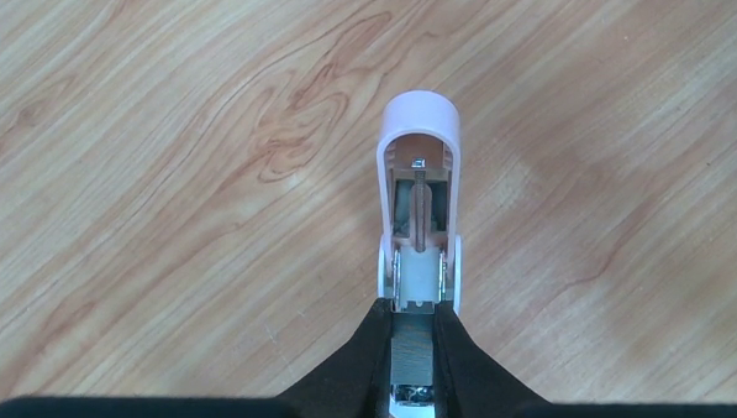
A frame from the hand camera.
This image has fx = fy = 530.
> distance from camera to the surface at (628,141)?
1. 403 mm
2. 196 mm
2
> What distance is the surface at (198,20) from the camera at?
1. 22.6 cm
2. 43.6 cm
1
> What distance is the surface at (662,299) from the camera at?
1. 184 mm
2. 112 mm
1
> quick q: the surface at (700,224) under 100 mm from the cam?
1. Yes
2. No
2
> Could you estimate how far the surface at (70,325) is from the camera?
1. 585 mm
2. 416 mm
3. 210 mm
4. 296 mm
3
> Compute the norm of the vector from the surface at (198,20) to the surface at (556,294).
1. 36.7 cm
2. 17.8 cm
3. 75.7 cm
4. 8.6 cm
2
